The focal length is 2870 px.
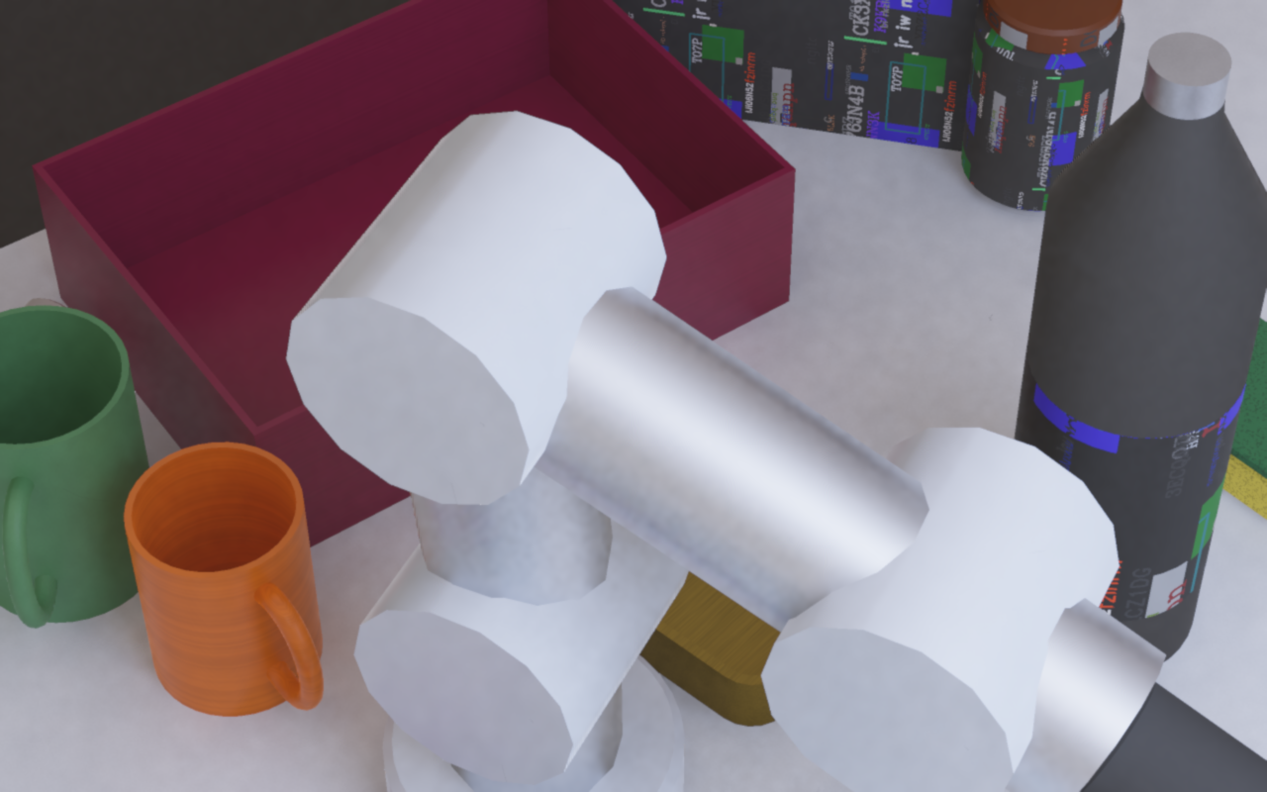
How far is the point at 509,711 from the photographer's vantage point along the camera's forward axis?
1071 millimetres

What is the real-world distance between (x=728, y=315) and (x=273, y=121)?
243 mm

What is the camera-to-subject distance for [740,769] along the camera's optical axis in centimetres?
120.4

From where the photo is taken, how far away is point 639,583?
1091 millimetres

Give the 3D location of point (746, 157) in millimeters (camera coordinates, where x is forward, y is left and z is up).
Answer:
(1356, -54, 112)

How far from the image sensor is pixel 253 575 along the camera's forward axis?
116.3 centimetres

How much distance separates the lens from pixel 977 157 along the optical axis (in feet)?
4.668

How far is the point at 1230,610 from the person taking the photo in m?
1.261

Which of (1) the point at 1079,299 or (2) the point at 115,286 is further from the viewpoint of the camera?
(2) the point at 115,286

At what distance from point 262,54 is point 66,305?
1.832ft

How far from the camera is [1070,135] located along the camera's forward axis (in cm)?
139.1

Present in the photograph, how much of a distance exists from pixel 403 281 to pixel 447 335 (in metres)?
0.026

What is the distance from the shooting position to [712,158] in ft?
4.550

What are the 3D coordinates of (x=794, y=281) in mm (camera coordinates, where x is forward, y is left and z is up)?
(1401, -79, 56)

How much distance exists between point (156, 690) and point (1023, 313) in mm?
453

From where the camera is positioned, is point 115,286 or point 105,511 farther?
point 115,286

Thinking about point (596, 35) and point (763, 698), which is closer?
point (763, 698)
